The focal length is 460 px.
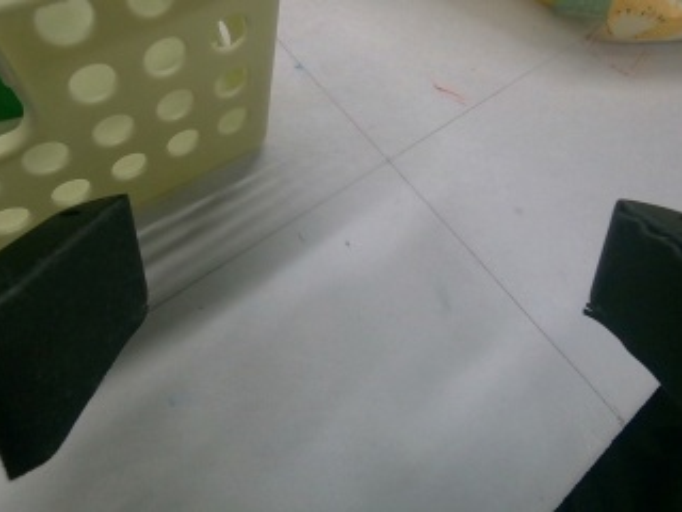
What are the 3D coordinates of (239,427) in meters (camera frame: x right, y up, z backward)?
(-0.026, -0.045, -0.120)

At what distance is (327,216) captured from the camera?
14.8 cm

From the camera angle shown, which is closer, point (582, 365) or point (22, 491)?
point (22, 491)

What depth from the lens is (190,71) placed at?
105 mm

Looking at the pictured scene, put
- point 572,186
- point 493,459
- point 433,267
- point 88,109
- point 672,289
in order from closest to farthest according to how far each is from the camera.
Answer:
point 672,289 < point 88,109 < point 493,459 < point 433,267 < point 572,186

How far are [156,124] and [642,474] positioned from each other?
16.0 cm

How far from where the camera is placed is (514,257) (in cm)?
15.2

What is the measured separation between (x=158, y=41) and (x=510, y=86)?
140mm

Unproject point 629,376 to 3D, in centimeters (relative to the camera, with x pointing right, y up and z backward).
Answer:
(8.9, -3.7, -14.2)

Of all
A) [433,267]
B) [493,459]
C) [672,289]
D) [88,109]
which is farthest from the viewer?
[433,267]

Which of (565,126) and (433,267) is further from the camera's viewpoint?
(565,126)

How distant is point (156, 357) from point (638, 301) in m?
0.111

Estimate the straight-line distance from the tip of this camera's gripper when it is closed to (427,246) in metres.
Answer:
0.048

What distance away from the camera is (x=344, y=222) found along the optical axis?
0.486 feet

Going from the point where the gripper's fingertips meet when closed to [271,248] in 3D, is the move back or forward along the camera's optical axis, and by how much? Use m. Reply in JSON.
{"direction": "forward", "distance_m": 0.033}

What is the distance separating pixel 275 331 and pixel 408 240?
0.051 metres

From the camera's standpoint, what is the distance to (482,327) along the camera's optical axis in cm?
14.1

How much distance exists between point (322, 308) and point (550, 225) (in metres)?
0.085

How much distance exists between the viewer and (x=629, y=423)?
135 millimetres

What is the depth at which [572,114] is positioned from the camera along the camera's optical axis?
0.182 metres

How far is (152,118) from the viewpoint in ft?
0.361

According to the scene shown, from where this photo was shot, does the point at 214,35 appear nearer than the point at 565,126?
Yes

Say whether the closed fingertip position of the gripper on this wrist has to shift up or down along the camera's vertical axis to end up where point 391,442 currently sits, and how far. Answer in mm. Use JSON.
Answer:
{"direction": "down", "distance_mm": 55}

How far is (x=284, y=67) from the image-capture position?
0.170 m

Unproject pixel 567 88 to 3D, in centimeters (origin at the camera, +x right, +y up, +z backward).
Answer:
(9.2, 6.8, -18.7)

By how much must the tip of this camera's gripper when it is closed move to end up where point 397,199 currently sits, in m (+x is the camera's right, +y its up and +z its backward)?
(0.015, 0.014, -0.047)

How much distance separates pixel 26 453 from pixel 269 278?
0.082 metres
